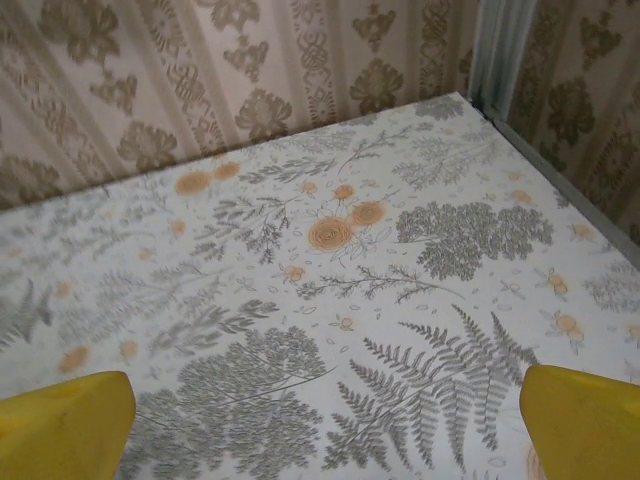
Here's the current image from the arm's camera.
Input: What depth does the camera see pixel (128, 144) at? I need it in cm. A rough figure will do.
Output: Approximately 44 centimeters.
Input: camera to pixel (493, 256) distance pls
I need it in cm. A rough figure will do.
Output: Depth: 32 centimeters.
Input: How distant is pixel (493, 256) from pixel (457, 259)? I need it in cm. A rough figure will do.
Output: About 3 centimeters, straight-line.
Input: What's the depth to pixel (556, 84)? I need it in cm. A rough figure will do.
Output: 40 centimeters, roughly.
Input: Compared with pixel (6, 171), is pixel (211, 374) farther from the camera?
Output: No.
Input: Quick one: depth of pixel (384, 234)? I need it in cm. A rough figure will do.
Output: The camera is 35 centimeters from pixel (384, 234).
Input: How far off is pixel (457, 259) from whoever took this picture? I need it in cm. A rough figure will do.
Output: Roughly 32 centimeters from the viewpoint.
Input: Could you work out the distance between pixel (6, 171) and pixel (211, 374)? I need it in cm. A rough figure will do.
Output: I'd say 35 centimeters.
